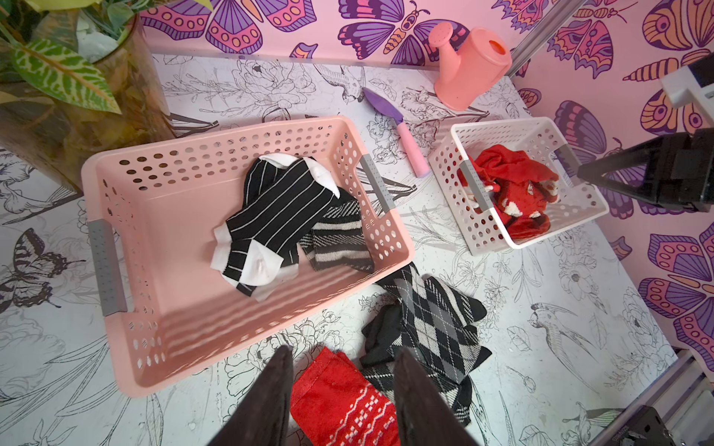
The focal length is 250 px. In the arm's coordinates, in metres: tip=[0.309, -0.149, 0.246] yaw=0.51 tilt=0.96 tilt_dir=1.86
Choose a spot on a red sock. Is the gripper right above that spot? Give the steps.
Red sock: at (343, 397)
Going straight down, the gripper lands at: (285, 352)
Gap right in the image: about 0.063 m
Gap up in the image: about -0.041 m
Image right, in the arm's axes = (cos(yaw), sin(yaw)) = (cos(0.51), sin(0.51)) = (0.873, 0.488)
Image up, in the arm's axes = (-sin(yaw), cos(yaw)) = (-0.488, 0.873)
Move = gap right * image right + gap up * image up = 0.063 * (0.873, 0.488) + (-0.041) * (-0.488, 0.873) = (0.075, -0.005) m
Goal = tip + move = (0.309, -0.149) + (0.075, -0.005) = (0.384, -0.154) m
Length of the move = sqrt(0.075^2 + (-0.005)^2) = 0.075 m
Lined up (within 0.02 m)? 0.075 >= 0.02, so no
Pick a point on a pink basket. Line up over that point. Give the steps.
Pink basket: at (185, 216)
Going straight down, the gripper lands at: (285, 352)
Gap right in the image: about -0.139 m
Gap up in the image: about 0.145 m
Image right, in the arm's axes = (cos(yaw), sin(yaw)) = (cos(0.51), sin(0.51)) = (0.873, 0.488)
Image up, in the arm's axes = (-sin(yaw), cos(yaw)) = (-0.488, 0.873)
Move = gap right * image right + gap up * image up = -0.139 * (0.873, 0.488) + 0.145 * (-0.488, 0.873) = (-0.192, 0.059) m
Goal = tip + move = (0.309, -0.149) + (-0.192, 0.059) = (0.117, -0.090) m
Length of the move = sqrt((-0.192)^2 + 0.059^2) = 0.201 m
Lined up already (within 0.02 m)? 0.201 >= 0.02, so no
